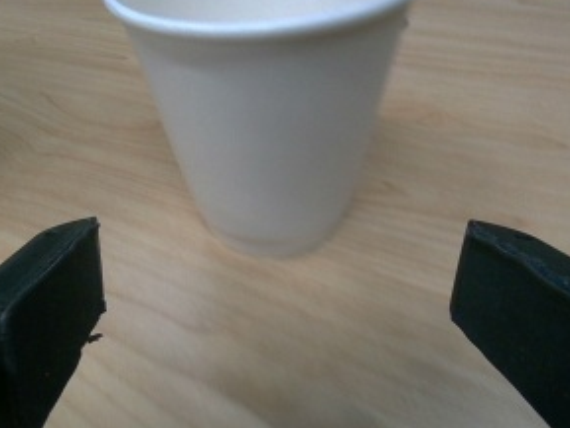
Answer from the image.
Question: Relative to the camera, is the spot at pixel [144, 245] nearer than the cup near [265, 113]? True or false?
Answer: false

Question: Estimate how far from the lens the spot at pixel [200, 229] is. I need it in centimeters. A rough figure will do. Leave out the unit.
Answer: 18

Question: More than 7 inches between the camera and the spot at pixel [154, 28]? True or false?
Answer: false

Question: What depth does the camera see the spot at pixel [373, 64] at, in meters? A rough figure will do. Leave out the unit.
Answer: 0.12

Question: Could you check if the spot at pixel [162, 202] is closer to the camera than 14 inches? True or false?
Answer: true

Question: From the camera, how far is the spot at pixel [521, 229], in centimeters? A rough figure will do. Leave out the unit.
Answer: 18

